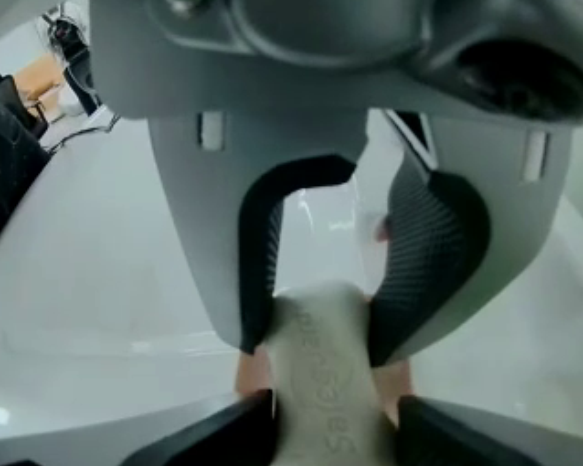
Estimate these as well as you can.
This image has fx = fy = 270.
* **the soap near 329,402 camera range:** 7.0 centimeters
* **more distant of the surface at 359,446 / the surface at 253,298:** the surface at 253,298
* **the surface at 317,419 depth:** 6.8 centimeters
